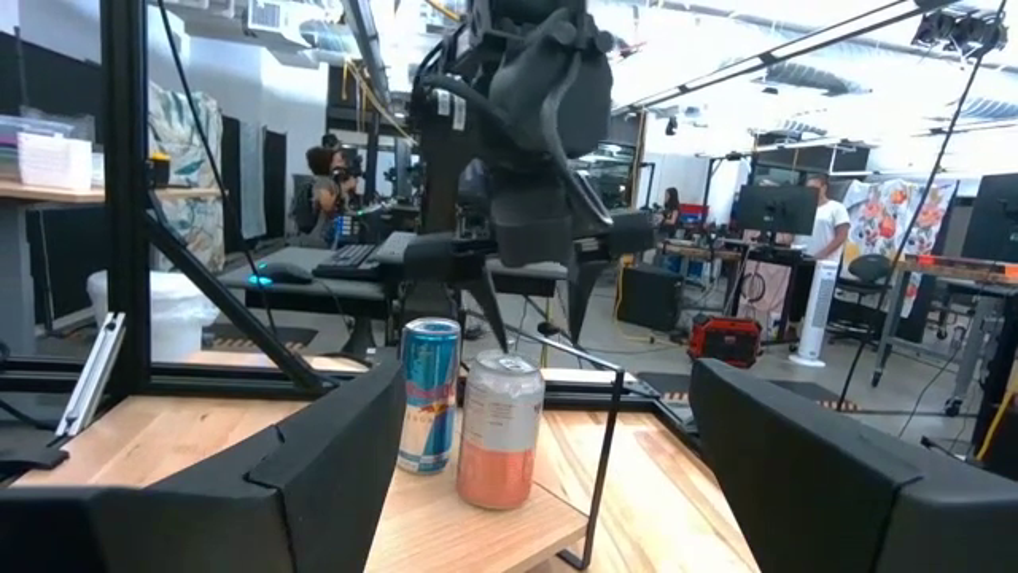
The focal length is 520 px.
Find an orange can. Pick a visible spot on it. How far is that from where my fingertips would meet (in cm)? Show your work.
Where the fingertips would meet: at (555, 378), depth: about 10.9 cm
Orange can: at (503, 398), depth: about 39.7 cm
Ahead = object depth - fingertip depth = 39.7 - 10.9 = 28.8 cm
Right of the fingertips: about -1.2 cm
Down from the fingertips: about 6.5 cm
Straight-line distance = sqrt(ahead^2 + right^2 + down^2) = sqrt(28.8^2 + (-1.2)^2 + 6.5^2) = 29.5 cm
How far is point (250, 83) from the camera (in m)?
4.784
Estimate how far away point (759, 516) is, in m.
0.083
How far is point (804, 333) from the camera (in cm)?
442.8
